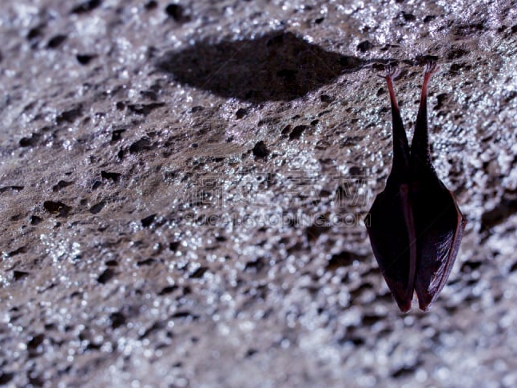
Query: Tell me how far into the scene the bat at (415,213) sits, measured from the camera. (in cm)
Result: 16.9 centimetres
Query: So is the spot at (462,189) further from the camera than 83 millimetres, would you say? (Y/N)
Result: Y
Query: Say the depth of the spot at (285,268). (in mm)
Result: 195 millimetres
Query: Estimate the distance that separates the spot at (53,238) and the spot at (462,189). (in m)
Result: 0.131 metres
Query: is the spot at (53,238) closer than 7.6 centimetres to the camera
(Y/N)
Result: N
